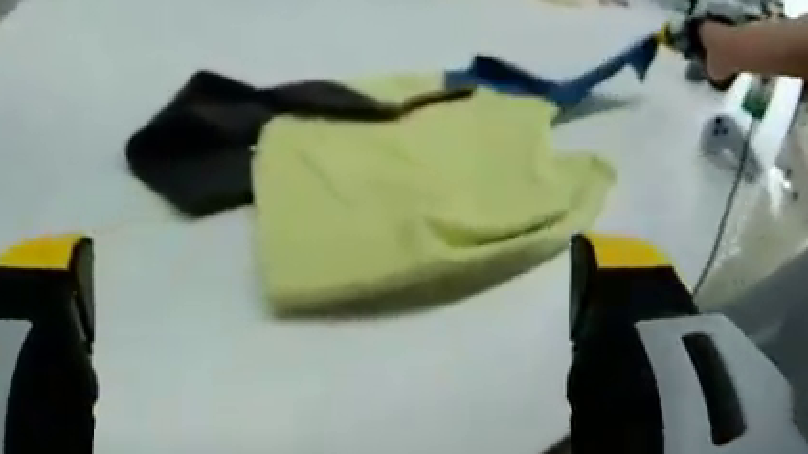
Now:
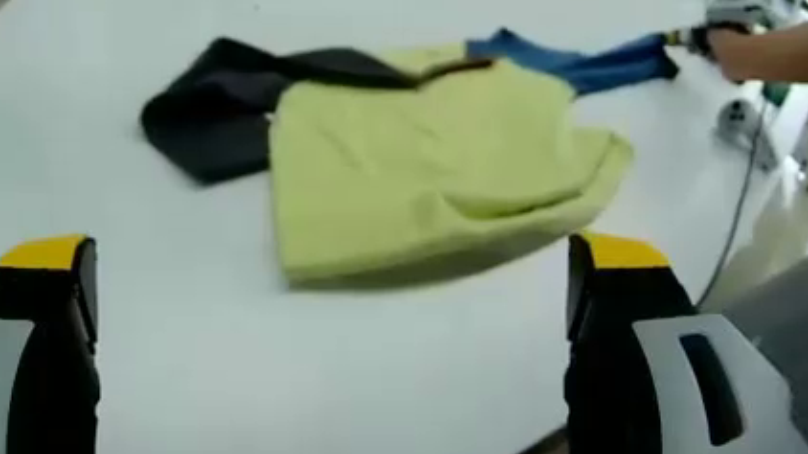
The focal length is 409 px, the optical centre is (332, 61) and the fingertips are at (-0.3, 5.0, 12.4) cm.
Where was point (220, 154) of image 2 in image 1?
[205, 186]
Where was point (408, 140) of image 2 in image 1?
[390, 169]
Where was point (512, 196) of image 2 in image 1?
[494, 222]
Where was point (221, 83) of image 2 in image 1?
[203, 115]
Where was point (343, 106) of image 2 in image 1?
[325, 137]
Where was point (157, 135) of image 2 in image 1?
[143, 167]
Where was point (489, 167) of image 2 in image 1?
[471, 194]
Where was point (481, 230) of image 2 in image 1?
[464, 257]
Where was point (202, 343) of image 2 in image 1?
[191, 373]
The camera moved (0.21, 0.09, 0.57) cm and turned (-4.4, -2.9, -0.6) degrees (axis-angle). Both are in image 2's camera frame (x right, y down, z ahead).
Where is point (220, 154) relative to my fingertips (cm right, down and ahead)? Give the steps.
In image 1: (205, 186)
Lens distortion: small
Corrected for the turn = (205, 186) rotated by (4.4, 2.9, 0.6) degrees = (229, 150)
Disparity in x = 229 - 220 = 9 px, too small to triangulate
Depth ≈ 31.2 cm
Right of the camera ≈ -8.9 cm
Down from the camera ≈ 7.5 cm
Offset = (right, down, depth) - fingertips = (-8.9, 7.5, 31.2) - (-0.3, 5.0, 12.4) = (-8.6, 2.5, 18.8) cm
Between the fingers? no
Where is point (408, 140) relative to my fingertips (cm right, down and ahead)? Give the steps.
In image 1: (390, 169)
Lens distortion: small
Corrected for the turn = (390, 169) rotated by (4.4, 2.9, 0.6) degrees = (409, 137)
Disparity in y = 137 - 140 = -3 px, too small to triangulate
Depth ≈ 35.0 cm
Right of the camera ≈ 6.7 cm
Down from the camera ≈ 7.0 cm
Offset = (right, down, depth) - fingertips = (6.7, 7.0, 35.0) - (-0.3, 5.0, 12.4) = (7.0, 2.0, 22.6) cm
Between the fingers? no
